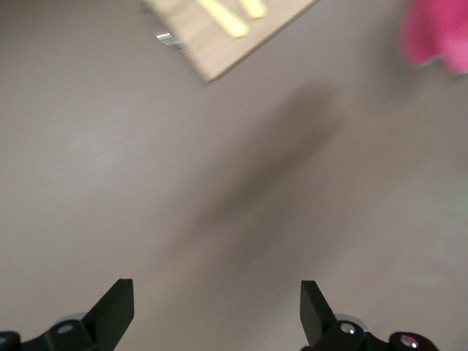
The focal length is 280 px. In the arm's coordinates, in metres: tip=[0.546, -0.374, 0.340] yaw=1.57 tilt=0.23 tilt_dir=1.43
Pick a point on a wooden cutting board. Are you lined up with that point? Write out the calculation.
Wooden cutting board: pixel (213, 51)
Going straight down, the gripper lands at: (185, 192)
Error right in the image ≈ 0.058 m
Error up in the image ≈ 0.241 m
Image right, in the arm's axes = (cos(yaw), sin(yaw)) = (cos(1.57), sin(1.57)) = (0.001, 1.000)
Image up, in the arm's axes = (-sin(yaw), cos(yaw)) = (-1.000, 0.001)
Move = error right × image right + error up × image up = 0.058 × (0.001, 1.000) + 0.241 × (-1.000, 0.001) = (-0.241, 0.058) m
New position = tip + move = (0.546, -0.374) + (-0.241, 0.058) = (0.305, -0.316) m
Distance to move = √((-0.241)² + 0.058²) = 0.248 m
Lined up (within 0.02 m)? 0.248 ≥ 0.02, so no
